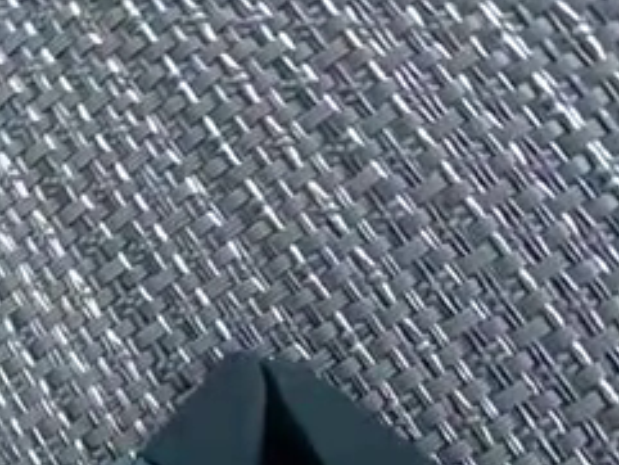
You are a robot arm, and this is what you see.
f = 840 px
Camera distance of point 512,193?
[a] 114 mm
[b] 239 mm
[a]
If I'm looking through this camera, how far away is the mat at 399,147?
[a] 55 mm
[b] 117 mm
[b]
Please tell me the depth of point 193,227 as seen from the camera.
[a] 122 mm
[b] 69 mm
[c] 39 mm
[d] 218 mm
[a]
